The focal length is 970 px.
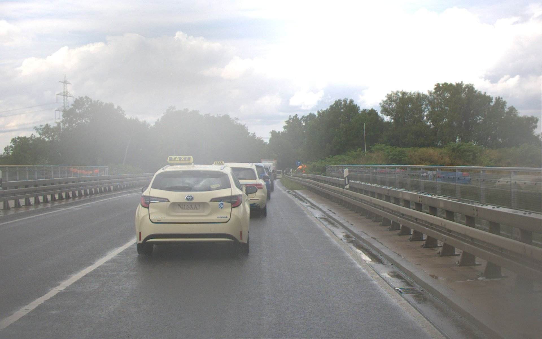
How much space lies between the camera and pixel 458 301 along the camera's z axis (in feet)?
32.3

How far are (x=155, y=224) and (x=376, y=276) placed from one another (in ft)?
11.4

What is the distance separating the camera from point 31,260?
14.6 meters

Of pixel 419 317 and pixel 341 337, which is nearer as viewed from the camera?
pixel 341 337

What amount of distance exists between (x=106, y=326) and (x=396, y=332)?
263 cm

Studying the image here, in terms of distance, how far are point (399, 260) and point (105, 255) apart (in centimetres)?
461

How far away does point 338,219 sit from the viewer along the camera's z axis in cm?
2471

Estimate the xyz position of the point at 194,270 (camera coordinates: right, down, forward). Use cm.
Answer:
(-107, 149, 1392)

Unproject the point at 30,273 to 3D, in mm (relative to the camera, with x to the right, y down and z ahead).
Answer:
(-3176, 1417, 12874)

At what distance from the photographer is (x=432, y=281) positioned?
457 inches

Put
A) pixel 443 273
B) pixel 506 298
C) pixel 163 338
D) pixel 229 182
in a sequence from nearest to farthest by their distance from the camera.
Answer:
1. pixel 163 338
2. pixel 506 298
3. pixel 443 273
4. pixel 229 182

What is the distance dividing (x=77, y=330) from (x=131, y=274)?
3.99 m

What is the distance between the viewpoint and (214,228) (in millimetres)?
14153

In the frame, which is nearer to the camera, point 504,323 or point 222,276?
point 504,323

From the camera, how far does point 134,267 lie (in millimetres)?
13563

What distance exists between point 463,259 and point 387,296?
3.23 meters

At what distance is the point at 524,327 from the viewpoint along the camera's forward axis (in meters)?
8.40

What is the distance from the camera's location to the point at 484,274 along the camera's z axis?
39.0 ft

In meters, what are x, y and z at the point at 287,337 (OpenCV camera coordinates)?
(0.15, 1.46, 8.29)

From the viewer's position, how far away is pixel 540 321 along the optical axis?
27.8 feet

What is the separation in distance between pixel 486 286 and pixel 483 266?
1817 mm

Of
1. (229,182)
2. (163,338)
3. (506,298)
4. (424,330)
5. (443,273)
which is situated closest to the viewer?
(163,338)

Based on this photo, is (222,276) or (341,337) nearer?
(341,337)
